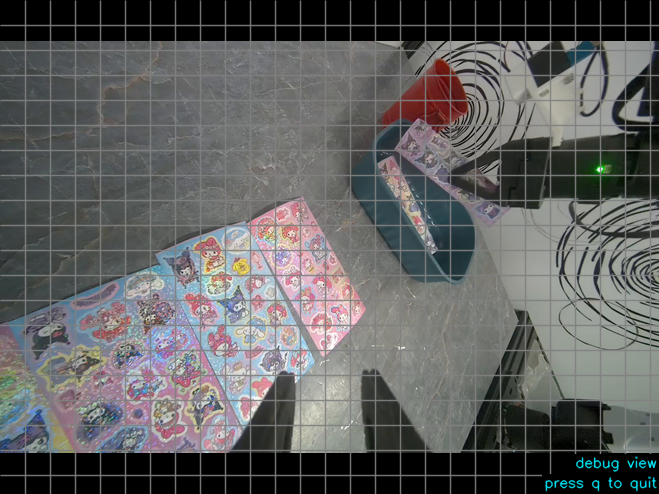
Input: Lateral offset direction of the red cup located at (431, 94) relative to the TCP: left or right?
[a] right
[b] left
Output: a
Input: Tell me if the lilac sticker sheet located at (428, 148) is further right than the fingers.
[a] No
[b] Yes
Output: b
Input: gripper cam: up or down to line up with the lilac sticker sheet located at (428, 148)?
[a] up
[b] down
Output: a
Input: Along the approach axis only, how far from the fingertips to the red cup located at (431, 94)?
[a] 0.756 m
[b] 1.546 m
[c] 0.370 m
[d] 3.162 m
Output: c
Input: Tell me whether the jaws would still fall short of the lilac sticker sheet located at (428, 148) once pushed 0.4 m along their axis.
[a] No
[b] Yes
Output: a
